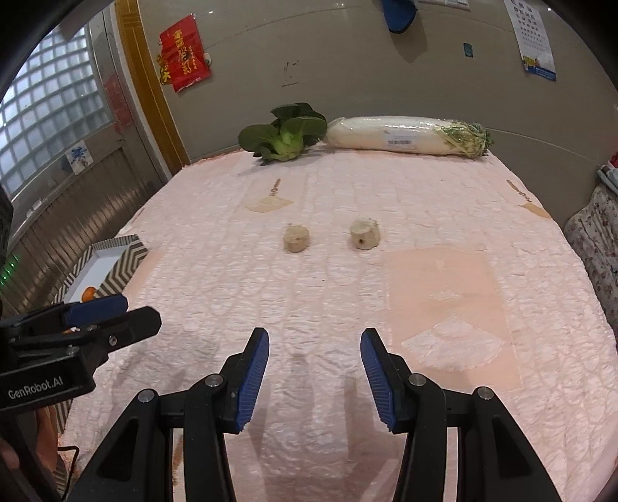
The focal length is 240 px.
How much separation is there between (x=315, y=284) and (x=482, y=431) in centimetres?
17.4

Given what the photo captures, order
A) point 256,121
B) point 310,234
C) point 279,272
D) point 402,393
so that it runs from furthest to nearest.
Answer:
1. point 256,121
2. point 310,234
3. point 279,272
4. point 402,393

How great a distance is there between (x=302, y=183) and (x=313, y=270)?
7.57 inches

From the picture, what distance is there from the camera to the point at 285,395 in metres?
0.145

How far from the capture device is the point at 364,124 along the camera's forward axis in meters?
0.359

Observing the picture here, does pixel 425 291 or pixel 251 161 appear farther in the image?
pixel 251 161

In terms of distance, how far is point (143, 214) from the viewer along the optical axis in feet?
1.504

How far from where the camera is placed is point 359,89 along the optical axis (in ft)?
1.742

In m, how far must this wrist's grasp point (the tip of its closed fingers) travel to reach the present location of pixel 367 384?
0.051

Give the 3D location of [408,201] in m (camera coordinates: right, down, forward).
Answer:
(0.120, -0.089, 0.266)

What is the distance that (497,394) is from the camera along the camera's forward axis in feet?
0.351

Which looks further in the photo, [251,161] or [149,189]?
[149,189]

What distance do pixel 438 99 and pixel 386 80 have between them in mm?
168

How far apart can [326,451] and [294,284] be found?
141 mm

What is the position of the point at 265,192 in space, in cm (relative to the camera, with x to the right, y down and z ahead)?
(-7.0, -12.8, 35.5)

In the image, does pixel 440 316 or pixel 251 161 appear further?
pixel 251 161

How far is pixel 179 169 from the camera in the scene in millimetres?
747

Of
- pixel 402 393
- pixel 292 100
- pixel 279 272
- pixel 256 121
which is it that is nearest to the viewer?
pixel 402 393

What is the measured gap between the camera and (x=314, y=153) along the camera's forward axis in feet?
1.447

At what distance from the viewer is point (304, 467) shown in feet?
0.355

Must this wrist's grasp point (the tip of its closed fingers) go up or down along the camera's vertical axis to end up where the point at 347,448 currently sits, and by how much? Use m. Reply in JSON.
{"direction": "down", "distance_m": 0.067}

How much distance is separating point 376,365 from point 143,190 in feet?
2.865

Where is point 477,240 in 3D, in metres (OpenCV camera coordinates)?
(0.171, -0.034, 0.199)

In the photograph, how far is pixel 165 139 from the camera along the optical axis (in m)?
0.652

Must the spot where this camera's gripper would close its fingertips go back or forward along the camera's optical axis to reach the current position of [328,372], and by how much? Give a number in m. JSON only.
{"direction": "forward", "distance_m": 0.022}

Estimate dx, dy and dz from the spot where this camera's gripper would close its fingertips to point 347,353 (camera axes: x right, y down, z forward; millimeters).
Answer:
(25, 18, 28)

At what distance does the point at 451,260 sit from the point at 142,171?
895 millimetres
